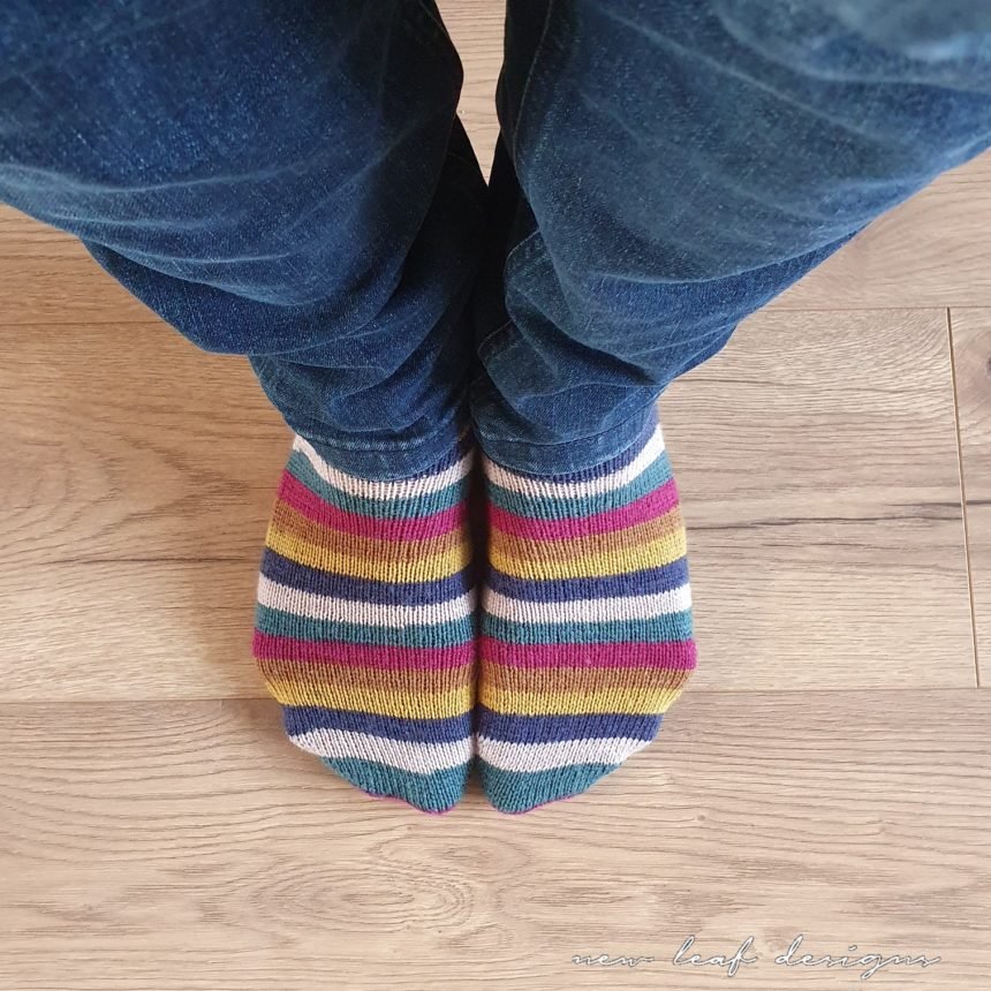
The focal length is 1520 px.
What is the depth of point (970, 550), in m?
0.682
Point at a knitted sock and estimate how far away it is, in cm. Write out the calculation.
Pixel: (580, 622)
Edges: (542, 802), (652, 425)
Size in the image = sqrt((652 - 542)^2 + (802 - 425)^2) = 393 px
Real size: about 17.0 cm
Depth = focal length * real size / size in the image = 1520 * 17.0 / 393 = 65.8 cm
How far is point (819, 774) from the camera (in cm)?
66.8
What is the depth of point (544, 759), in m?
0.664
